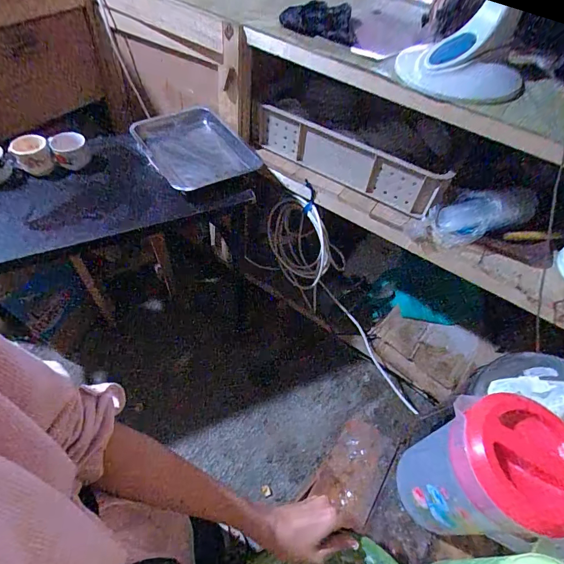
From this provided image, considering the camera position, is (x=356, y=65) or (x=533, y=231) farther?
(x=533, y=231)

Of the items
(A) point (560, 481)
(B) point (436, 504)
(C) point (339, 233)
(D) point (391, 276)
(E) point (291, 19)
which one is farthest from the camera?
(D) point (391, 276)

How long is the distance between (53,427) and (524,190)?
3.553 feet

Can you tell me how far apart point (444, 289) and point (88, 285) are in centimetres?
123.2

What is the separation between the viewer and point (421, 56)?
0.818 metres

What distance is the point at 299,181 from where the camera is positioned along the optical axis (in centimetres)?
108.7

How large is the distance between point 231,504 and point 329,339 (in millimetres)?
1097

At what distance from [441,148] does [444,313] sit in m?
0.680

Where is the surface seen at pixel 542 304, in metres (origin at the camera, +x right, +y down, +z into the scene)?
(0.637, 0.054, 0.892)

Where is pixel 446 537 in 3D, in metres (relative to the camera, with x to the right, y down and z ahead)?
(0.232, 0.359, 0.513)

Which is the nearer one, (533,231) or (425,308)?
(533,231)

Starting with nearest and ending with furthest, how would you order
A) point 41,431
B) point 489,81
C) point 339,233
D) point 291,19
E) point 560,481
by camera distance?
point 41,431 → point 560,481 → point 489,81 → point 291,19 → point 339,233

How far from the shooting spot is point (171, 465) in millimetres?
381

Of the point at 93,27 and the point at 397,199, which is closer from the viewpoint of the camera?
the point at 397,199

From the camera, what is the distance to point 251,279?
139.7 centimetres

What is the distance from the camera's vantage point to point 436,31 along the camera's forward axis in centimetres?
105.6

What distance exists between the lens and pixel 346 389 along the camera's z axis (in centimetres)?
144.6

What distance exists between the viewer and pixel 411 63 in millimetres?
853

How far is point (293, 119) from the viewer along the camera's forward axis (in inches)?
40.90

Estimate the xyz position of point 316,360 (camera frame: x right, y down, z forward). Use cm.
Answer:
(14.3, 32.3, 150.1)

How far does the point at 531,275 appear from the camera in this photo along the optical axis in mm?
930

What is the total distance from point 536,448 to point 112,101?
5.555ft

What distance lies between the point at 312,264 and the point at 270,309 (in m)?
0.315
